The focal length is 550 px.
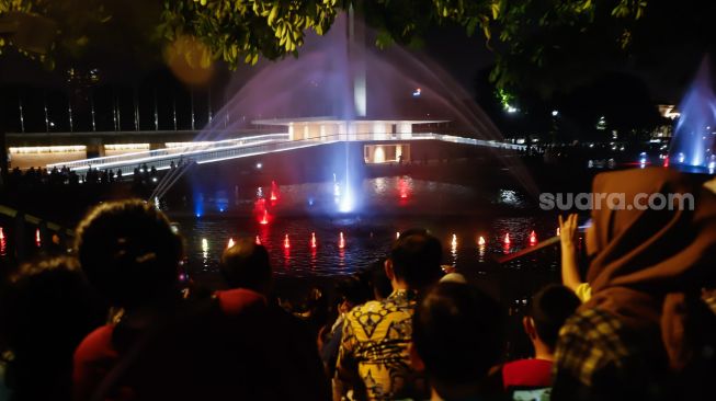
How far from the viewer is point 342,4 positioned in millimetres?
6102

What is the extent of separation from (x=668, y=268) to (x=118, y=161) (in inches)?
1374

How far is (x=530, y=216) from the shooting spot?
905 inches

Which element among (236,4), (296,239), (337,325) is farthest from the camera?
(296,239)

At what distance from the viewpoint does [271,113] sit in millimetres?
72938

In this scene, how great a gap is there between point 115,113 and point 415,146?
45054mm

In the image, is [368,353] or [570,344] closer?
[570,344]

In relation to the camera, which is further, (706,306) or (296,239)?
(296,239)

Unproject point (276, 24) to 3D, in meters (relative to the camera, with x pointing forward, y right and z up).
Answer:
(5.98, -0.89, 1.93)

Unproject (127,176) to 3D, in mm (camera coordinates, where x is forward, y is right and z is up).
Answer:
(29922, -12640, 1294)

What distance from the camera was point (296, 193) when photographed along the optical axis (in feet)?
108

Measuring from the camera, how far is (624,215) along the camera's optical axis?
86.0 inches

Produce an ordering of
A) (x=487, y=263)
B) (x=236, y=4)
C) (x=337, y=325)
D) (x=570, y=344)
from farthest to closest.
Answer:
(x=487, y=263)
(x=236, y=4)
(x=337, y=325)
(x=570, y=344)

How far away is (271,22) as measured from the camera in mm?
5648

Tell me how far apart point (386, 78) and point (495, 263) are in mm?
62552

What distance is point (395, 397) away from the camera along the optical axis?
2.62 metres

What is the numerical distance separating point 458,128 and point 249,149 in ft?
115

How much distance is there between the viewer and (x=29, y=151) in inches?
1708

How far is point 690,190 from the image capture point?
6.89 feet

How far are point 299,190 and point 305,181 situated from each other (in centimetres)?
534

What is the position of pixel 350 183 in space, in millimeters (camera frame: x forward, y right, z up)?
(36625, -516, 1142)

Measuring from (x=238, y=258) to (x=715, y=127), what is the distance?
1533 inches

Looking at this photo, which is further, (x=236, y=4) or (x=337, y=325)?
(x=236, y=4)
